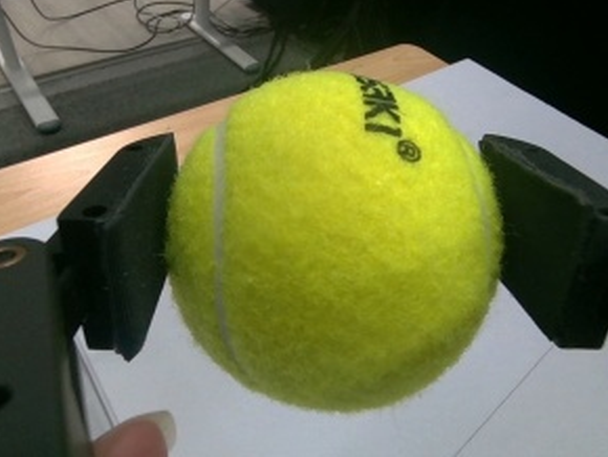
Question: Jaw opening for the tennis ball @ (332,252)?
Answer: The width of the tennis ball @ (332,252) is 6.7cm.

